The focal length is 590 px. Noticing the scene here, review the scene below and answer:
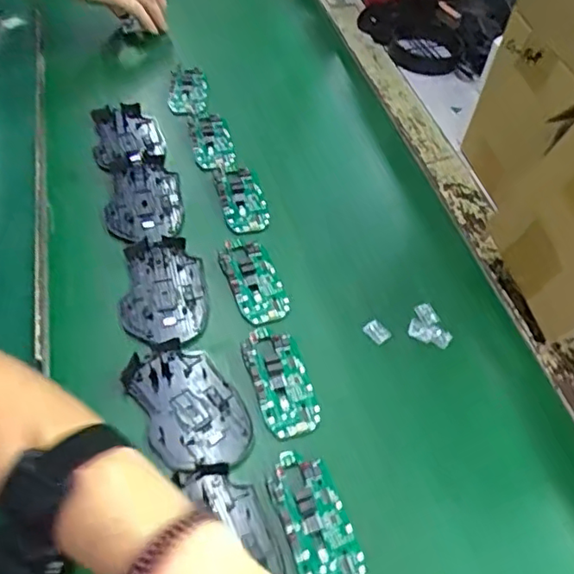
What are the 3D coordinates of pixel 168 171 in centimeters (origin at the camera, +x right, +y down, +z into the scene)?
(-11.3, -11.0, 56.0)

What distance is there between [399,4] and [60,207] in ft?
1.681

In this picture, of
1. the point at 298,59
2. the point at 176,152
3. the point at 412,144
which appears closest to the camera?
the point at 176,152

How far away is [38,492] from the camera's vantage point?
281 millimetres

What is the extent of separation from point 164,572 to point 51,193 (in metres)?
0.365

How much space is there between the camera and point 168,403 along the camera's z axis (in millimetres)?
442

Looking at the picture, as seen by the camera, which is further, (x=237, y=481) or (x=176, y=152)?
(x=176, y=152)

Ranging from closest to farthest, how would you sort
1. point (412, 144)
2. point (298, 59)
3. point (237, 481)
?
point (237, 481) < point (412, 144) < point (298, 59)

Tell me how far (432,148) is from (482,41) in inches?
8.62

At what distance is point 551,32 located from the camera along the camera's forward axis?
0.484 meters

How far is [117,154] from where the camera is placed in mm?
540

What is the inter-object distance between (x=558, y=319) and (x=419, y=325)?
0.109 metres

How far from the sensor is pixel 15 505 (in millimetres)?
285

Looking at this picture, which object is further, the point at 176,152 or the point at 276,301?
the point at 176,152

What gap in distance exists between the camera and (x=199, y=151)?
1.885 feet

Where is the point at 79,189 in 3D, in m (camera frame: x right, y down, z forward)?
(-0.183, -0.086, 0.520)

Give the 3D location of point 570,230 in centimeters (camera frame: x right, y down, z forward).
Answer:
(21.8, -4.3, 44.7)

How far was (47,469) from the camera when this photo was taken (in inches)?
11.19

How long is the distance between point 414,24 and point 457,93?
0.149 metres

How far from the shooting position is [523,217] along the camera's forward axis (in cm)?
48.0

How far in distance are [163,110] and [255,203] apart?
144mm

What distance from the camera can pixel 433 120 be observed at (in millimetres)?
656

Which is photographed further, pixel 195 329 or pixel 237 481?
pixel 195 329
